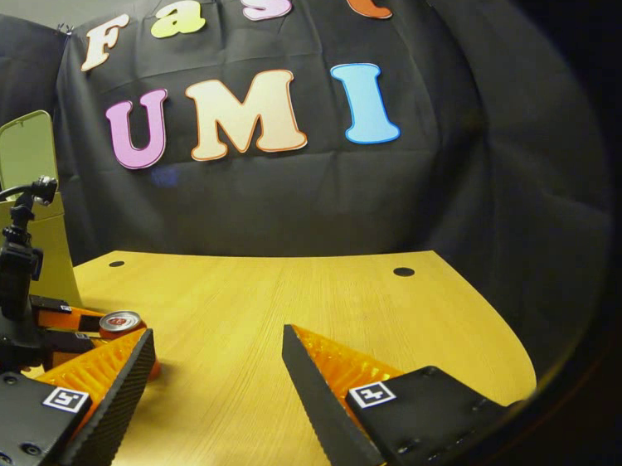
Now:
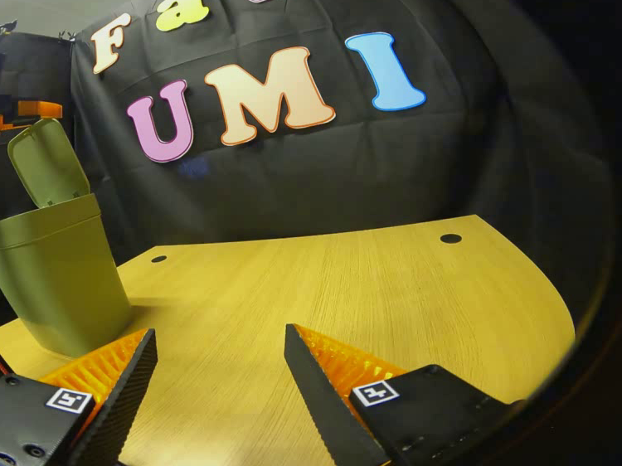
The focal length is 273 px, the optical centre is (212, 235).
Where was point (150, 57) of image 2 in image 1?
[138, 62]
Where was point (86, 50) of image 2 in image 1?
[79, 46]
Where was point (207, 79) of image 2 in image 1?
[188, 91]
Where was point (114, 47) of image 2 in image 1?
[106, 47]
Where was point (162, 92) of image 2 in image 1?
[143, 99]
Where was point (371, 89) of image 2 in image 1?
[346, 120]
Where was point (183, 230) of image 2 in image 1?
[142, 239]
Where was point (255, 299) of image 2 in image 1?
[203, 314]
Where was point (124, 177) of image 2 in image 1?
[93, 179]
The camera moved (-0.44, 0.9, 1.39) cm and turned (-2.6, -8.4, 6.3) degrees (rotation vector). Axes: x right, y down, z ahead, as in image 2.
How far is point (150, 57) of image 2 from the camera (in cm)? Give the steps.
Same point in image 1: (138, 62)
Lens distortion: too large to triangulate
Estimated depth ≈ 81.5 cm
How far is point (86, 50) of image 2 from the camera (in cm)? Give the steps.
Same point in image 1: (79, 46)
Lens distortion: too large to triangulate
Estimated depth ≈ 96.0 cm
